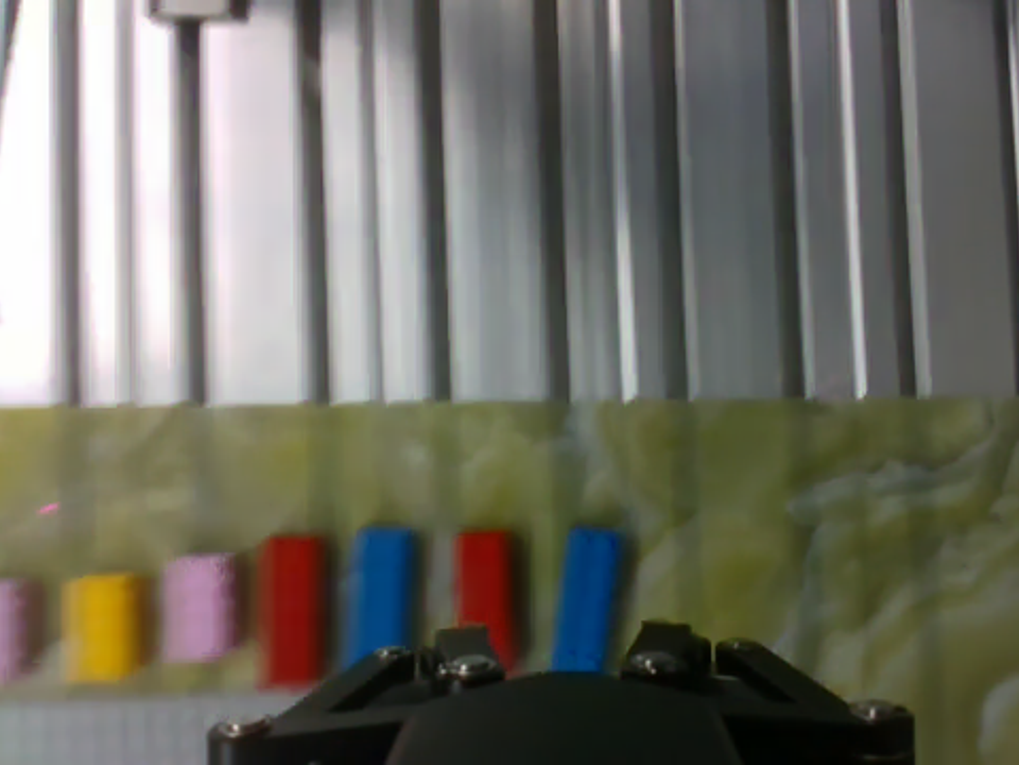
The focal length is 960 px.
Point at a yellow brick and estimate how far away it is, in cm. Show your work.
Position in the image: (100, 636)
Edge pixels: (101, 577), (105, 681)
Apparent size = sqrt((105 - 101)^2 + (681 - 577)^2) = 104 px
Physical size: about 3.2 cm
Distance from the camera = focal length * physical size / apparent size = 960 * 3.2 / 104 = 29.5 cm
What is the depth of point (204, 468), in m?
0.313
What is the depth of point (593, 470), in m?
0.320
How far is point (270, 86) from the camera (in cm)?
32.2
